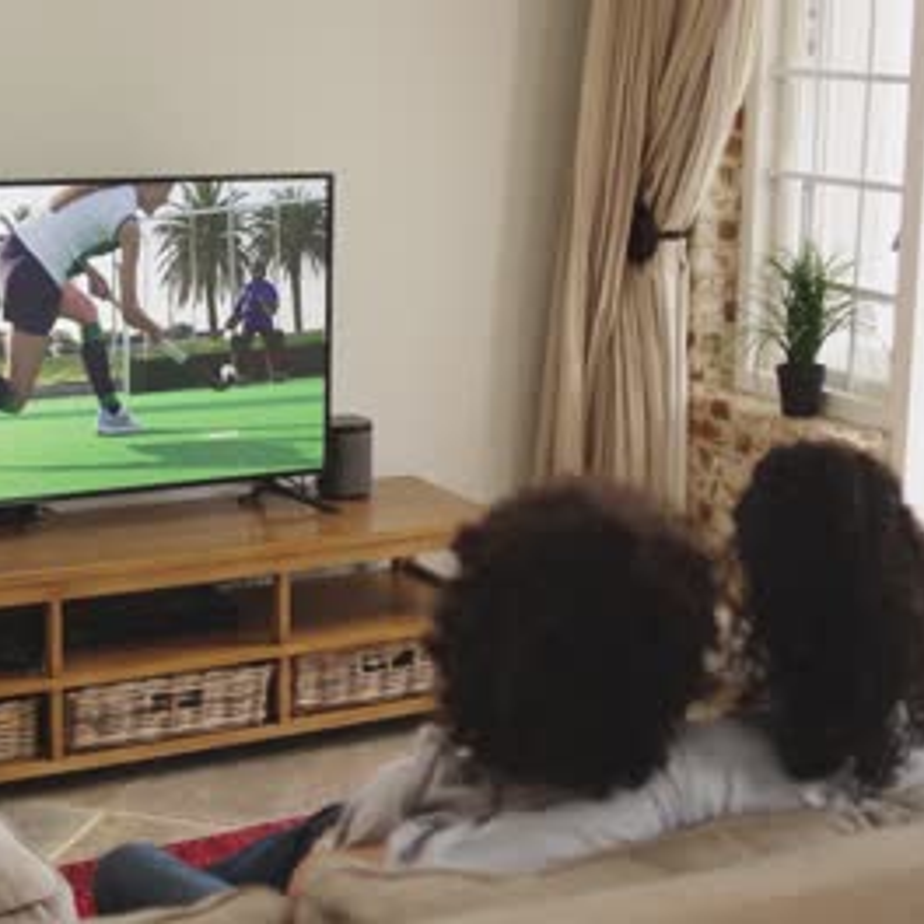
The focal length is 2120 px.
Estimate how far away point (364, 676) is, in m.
4.74
